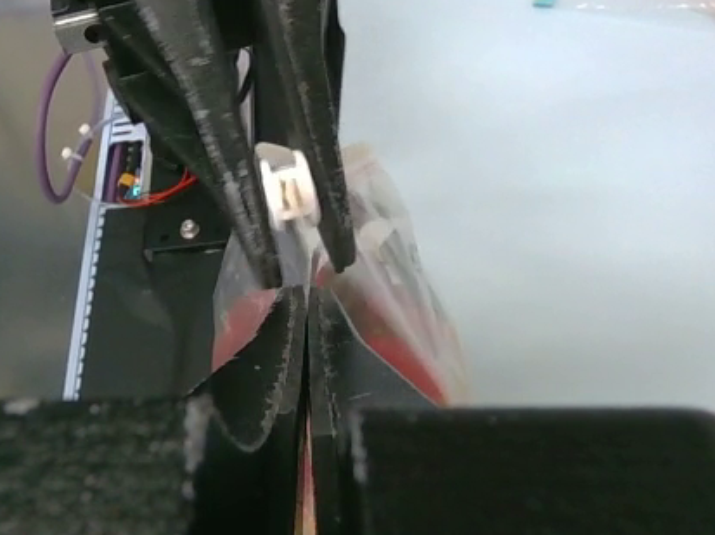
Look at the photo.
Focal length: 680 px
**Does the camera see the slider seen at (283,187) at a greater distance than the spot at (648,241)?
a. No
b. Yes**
a. No

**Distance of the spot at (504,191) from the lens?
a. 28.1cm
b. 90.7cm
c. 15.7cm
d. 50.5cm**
d. 50.5cm

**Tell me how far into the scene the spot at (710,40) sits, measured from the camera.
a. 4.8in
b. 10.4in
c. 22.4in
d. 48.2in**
c. 22.4in

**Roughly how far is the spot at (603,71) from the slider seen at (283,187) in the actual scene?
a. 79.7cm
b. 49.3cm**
b. 49.3cm

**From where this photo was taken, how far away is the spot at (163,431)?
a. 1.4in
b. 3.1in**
a. 1.4in

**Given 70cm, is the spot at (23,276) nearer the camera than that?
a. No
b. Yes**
b. Yes

